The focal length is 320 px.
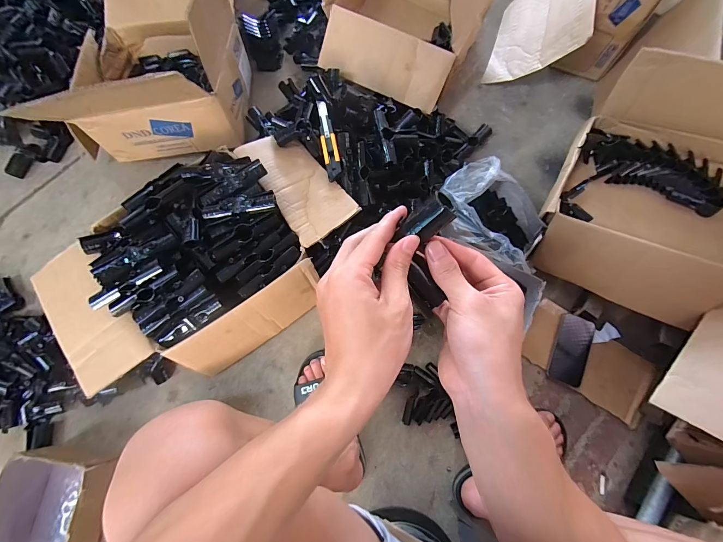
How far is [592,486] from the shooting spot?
63.3 cm

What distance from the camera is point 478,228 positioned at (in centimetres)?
62.6

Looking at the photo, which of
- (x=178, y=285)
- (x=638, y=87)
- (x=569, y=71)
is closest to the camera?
(x=178, y=285)

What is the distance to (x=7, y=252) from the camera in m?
0.722

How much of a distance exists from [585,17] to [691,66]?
24.3 cm

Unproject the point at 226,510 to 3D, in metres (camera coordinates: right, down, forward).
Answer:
(-0.082, 0.146, 0.196)

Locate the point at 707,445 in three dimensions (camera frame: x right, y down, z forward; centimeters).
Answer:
(53.0, 26.7, 49.3)

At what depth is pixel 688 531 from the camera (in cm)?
52.0

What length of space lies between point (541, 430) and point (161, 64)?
1.054m

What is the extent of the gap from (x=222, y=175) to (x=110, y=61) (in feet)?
1.623

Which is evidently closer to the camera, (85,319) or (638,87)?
(85,319)

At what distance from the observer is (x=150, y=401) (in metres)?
0.659

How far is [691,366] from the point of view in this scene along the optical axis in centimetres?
54.1

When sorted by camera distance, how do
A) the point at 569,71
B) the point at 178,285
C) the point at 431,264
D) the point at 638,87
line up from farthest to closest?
the point at 569,71 > the point at 638,87 > the point at 178,285 > the point at 431,264

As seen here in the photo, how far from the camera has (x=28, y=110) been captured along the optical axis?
53.5 centimetres

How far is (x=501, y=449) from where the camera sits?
0.239m

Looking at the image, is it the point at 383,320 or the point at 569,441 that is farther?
the point at 569,441

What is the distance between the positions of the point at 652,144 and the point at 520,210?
1.009 ft

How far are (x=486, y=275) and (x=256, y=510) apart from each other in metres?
0.234

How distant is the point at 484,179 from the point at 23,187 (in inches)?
41.39

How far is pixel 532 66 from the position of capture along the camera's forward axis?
80.6 centimetres

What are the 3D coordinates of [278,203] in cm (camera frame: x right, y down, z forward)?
(-16.0, -12.9, 61.9)

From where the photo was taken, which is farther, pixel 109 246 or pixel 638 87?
pixel 638 87
